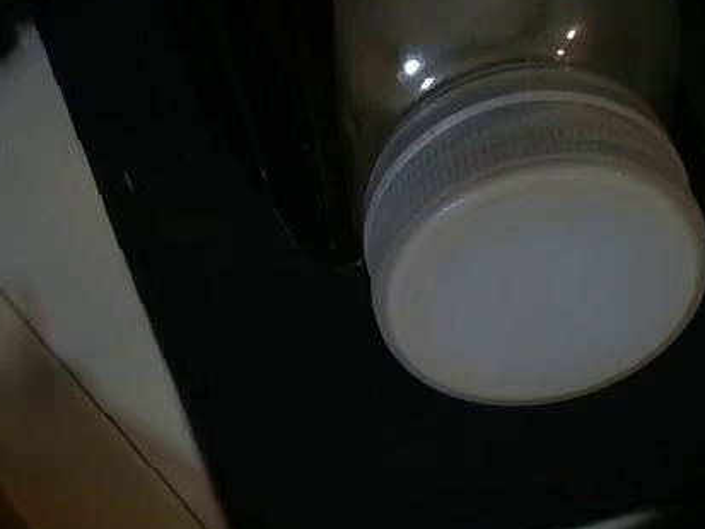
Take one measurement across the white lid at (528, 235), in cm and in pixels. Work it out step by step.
Physical size: about 3.2 cm
Edge pixels: (372, 288), (686, 183)
Apparent size = sqrt((686 - 372)^2 + (288 - 183)^2) = 331 px
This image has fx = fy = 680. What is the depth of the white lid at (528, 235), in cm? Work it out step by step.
Depth = focal length * physical size / apparent size = 680 * 3.2 / 331 = 6.6 cm
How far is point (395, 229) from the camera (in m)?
0.07
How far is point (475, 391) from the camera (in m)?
0.08
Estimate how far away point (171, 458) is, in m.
0.64
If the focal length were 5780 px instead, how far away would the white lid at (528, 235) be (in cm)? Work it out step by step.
Depth = focal length * physical size / apparent size = 5780 * 3.2 / 331 = 55.9 cm
